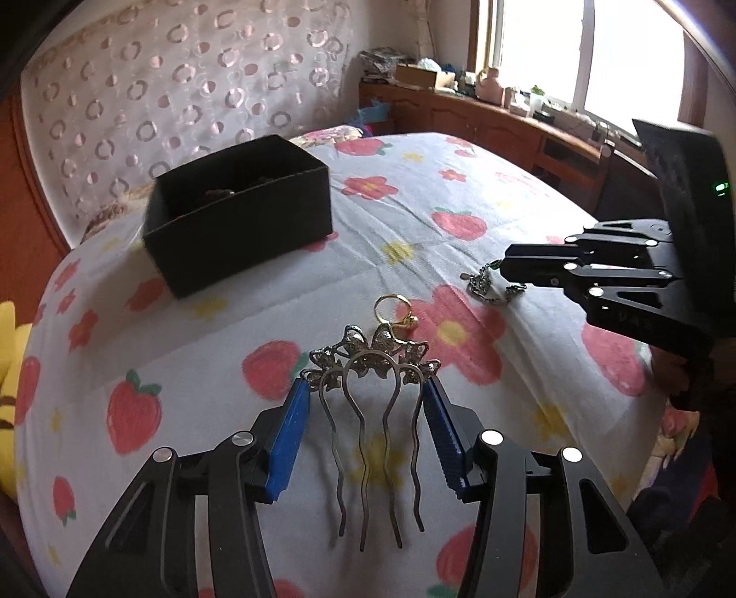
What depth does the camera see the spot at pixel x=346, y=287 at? 17.4 cm.
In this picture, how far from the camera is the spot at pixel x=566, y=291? 13.1 cm.
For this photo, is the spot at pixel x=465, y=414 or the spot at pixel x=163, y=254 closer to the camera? The spot at pixel x=465, y=414.
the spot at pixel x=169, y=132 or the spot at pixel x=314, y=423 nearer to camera The spot at pixel x=314, y=423.
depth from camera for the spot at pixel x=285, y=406 9.2 cm.
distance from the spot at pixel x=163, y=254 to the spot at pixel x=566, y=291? 23.8 cm.
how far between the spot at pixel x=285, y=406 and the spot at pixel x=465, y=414 6.1 cm.
